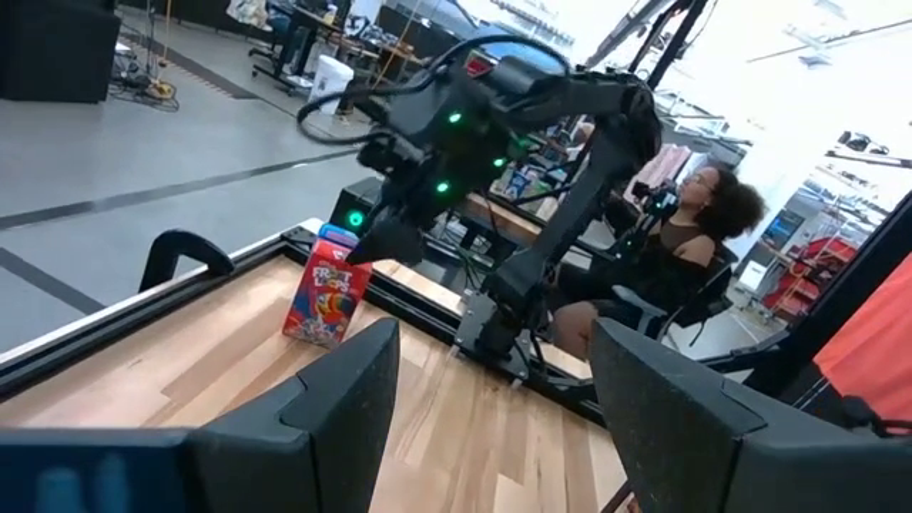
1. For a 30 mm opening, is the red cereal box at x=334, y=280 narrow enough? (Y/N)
N
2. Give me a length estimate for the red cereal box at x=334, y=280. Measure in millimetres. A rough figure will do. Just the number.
142
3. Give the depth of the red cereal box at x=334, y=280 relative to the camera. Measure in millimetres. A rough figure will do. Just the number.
543
